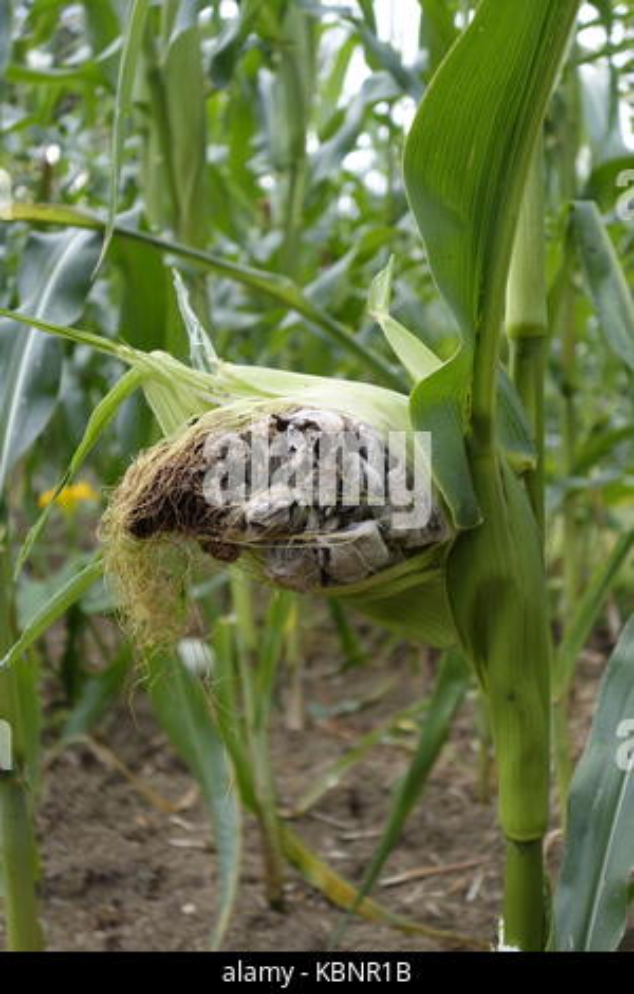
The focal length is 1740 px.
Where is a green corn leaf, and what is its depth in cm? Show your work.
Pixel: (203, 766)
Endpoints: (170, 656), (218, 946)
Apparent span = sqrt((218 - 170)^2 + (946 - 656)^2) = 294 px
Real span: about 20.6 cm
Depth = focal length * real span / apparent span = 1740 * 20.6 / 294 = 121.9 cm
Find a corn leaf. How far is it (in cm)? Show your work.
Pixel: (81, 453)
Endpoints: (15, 576), (132, 371)
Apparent span = sqrt((132 - 15)^2 + (576 - 371)^2) = 236 px
Real span: about 11.4 cm
Depth = focal length * real span / apparent span = 1740 * 11.4 / 236 = 84.1 cm
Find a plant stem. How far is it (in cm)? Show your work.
Pixel: (529, 322)
Endpoints: (537, 149), (542, 529)
Apparent span = sqrt((542 - 537)^2 + (529 - 149)^2) = 380 px
Real span: about 20.2 cm
Depth = focal length * real span / apparent span = 1740 * 20.2 / 380 = 92.5 cm
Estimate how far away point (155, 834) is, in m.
1.600
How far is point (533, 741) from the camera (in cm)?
85.5
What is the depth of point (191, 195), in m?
1.243
